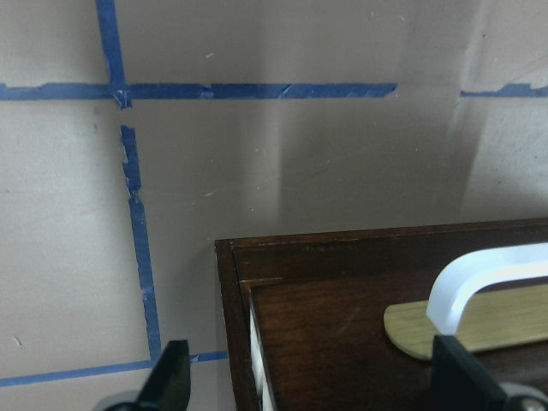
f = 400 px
**Relative to the gripper, where exactly is the white handle: left/right, above/below, ahead/behind?**
8.2 cm right, then 2.4 cm up, then 3.1 cm forward

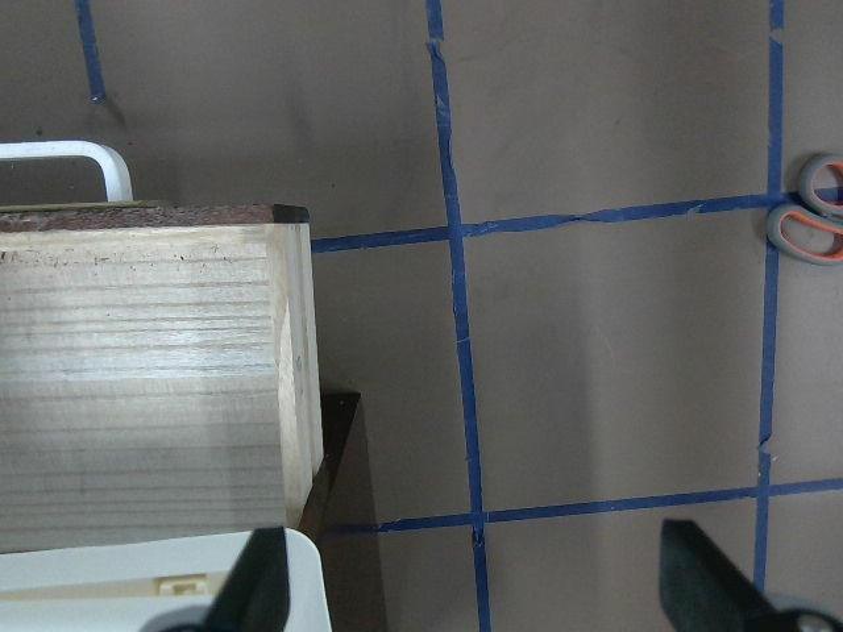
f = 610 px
**Relative to the gripper, where exactly is the scissors: left/right, above/below, ahead/behind?**
28.4 cm right, then 9.9 cm up, then 30.7 cm forward

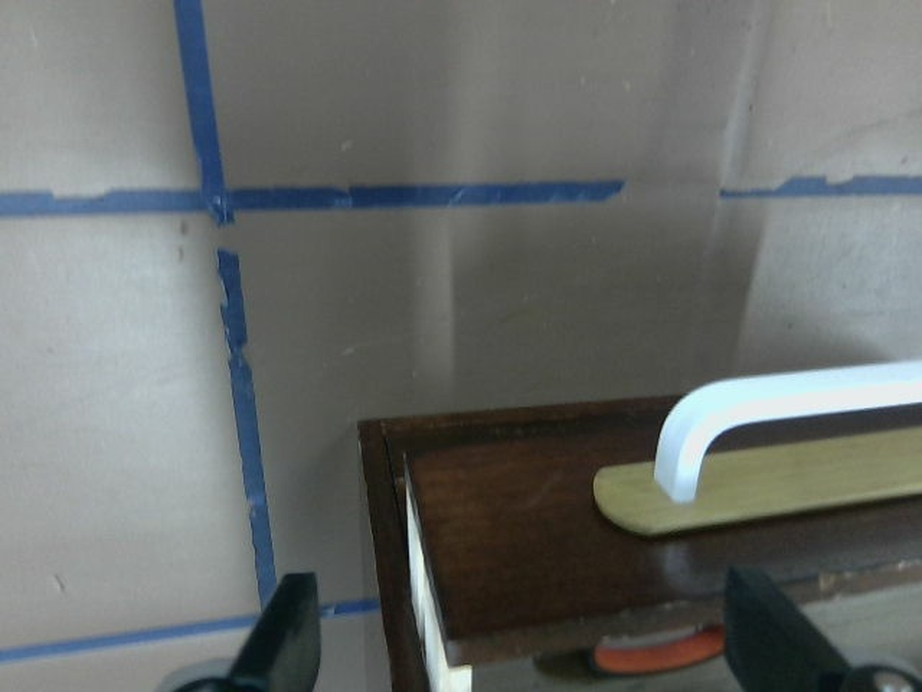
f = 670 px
**Relative to the gripper, where exactly is the white handle: left/right, above/below, ahead/behind?**
8.1 cm right, then 2.9 cm up, then 7.1 cm forward

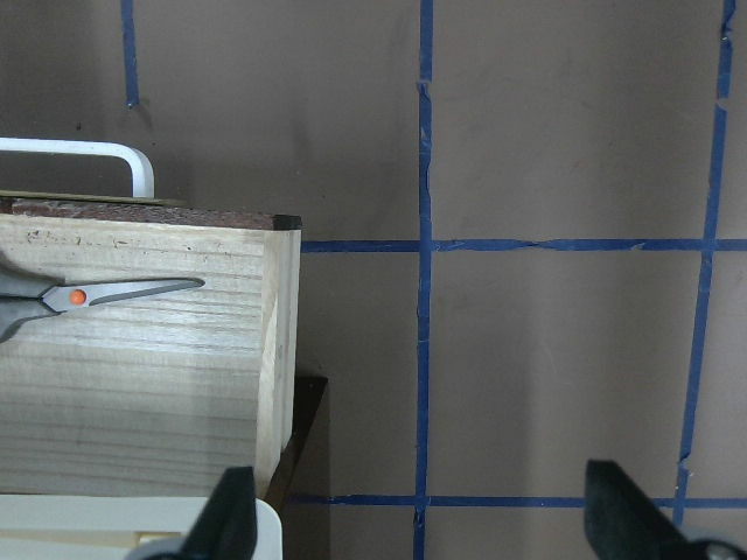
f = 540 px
**Relative to the gripper, where exactly is the white handle: left/right, above/below, ahead/behind?**
14.9 cm left, then 10.8 cm up, then 16.4 cm forward

